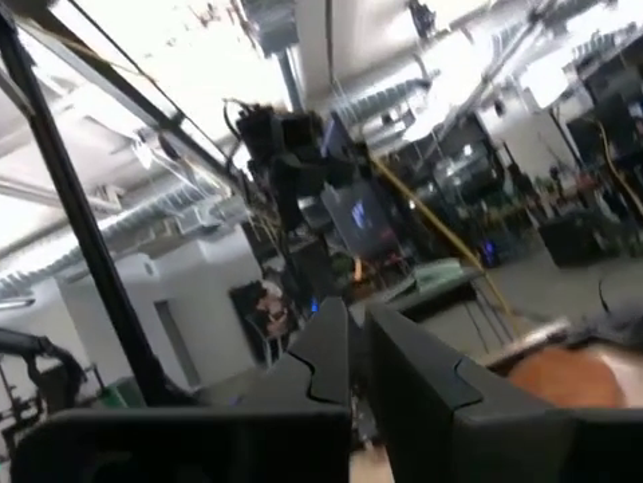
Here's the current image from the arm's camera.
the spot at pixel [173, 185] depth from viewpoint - 443 cm
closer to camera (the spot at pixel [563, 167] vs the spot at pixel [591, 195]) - the spot at pixel [591, 195]
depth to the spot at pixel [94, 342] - 441 cm
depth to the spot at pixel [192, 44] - 292 cm
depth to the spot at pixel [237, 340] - 497 cm
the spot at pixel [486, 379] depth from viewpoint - 7 cm
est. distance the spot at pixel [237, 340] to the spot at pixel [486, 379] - 513 cm
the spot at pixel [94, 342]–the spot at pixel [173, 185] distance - 183 cm
